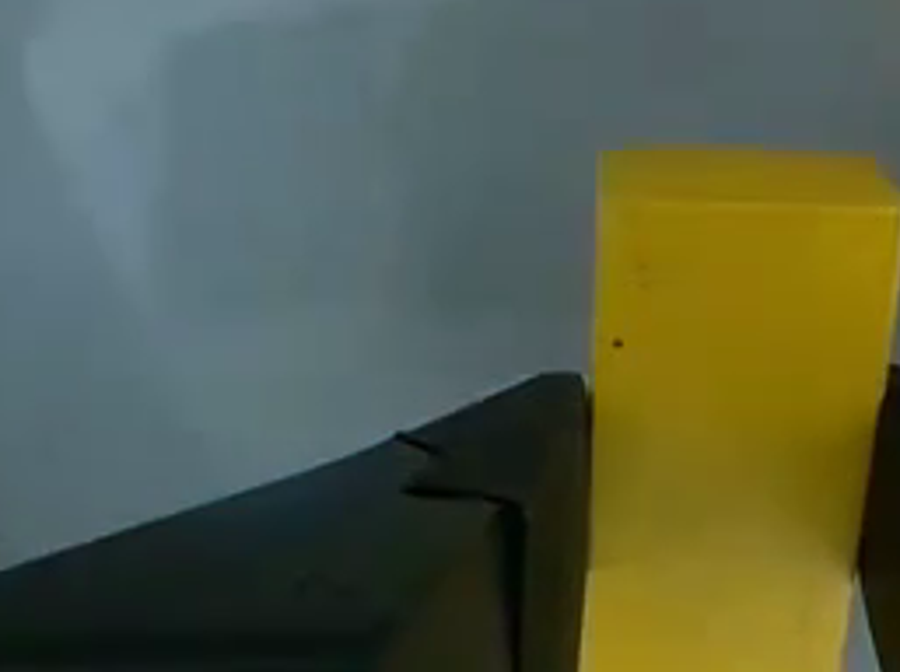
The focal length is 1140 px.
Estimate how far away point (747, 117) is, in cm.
13.8
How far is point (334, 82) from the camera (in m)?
0.136
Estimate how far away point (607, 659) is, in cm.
10.5
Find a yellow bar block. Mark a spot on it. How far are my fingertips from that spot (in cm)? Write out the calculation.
Where the fingertips would meet: pixel (712, 429), depth ≈ 11.0 cm
Yellow bar block: pixel (747, 236), depth ≈ 9.2 cm
Ahead = object depth − fingertip depth = 9.2 − 11.0 = -1.8 cm
Right of the fingertips ≈ 0.1 cm
Down from the fingertips ≈ -1.9 cm
Total distance = √(ahead² + right² + down²) = √((-1.8)² + 0.1² + (-1.9)²) = 2.6 cm
